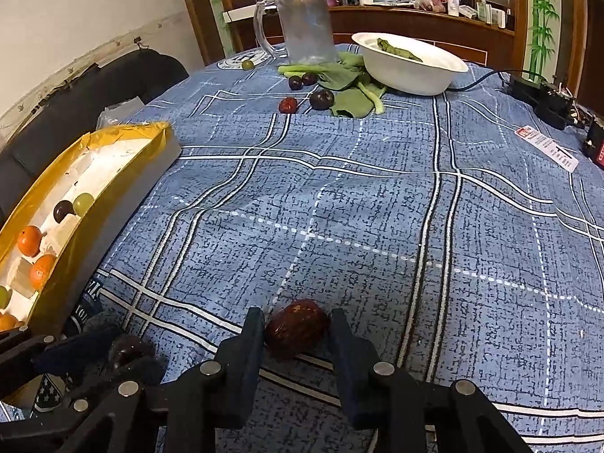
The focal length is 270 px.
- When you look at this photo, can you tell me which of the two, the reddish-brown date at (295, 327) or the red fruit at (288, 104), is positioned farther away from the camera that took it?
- The red fruit.
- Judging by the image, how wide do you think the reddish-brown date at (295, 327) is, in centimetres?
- 3.1 cm.
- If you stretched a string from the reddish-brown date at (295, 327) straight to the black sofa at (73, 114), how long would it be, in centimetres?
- 121.4 cm.
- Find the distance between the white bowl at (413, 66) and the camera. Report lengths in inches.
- 9.0 in.
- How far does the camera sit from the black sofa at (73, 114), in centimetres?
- 74.0 cm.
